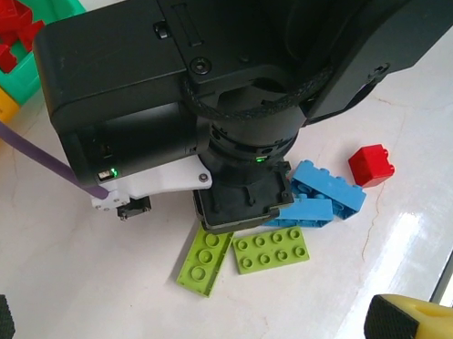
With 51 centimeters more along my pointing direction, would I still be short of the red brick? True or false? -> False.
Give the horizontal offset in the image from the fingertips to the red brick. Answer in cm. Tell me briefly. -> It comes to 16.9 centimeters right.
